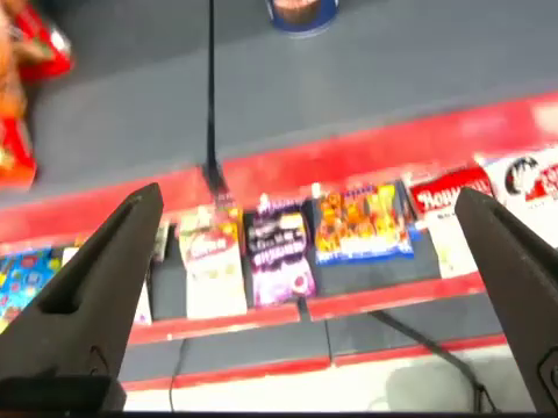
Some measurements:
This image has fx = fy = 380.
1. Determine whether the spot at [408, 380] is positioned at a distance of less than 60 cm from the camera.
no
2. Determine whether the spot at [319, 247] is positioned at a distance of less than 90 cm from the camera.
yes
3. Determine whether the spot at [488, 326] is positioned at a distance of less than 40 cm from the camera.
no
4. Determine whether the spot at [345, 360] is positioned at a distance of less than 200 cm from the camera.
yes
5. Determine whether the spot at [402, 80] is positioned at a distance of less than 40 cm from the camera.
yes
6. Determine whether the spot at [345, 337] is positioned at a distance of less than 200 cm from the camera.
yes
